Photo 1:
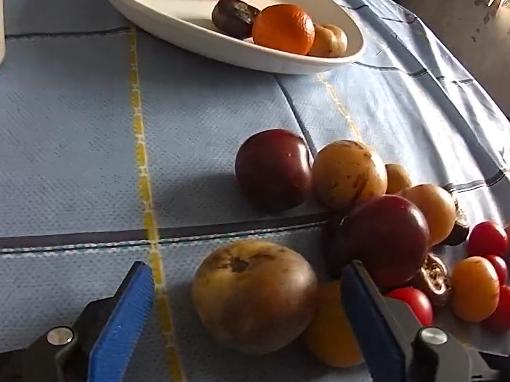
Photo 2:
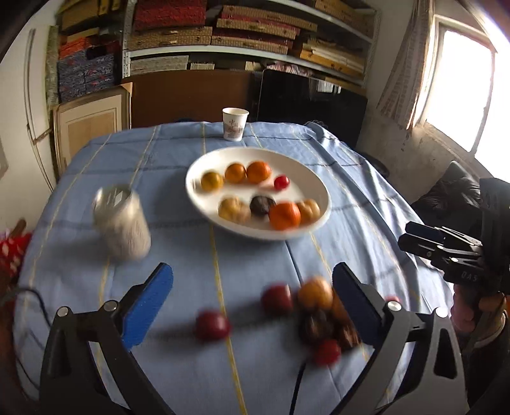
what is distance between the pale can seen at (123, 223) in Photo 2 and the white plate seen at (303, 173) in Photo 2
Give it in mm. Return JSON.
{"answer_mm": 351}
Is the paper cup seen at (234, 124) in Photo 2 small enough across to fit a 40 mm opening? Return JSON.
{"answer": false}
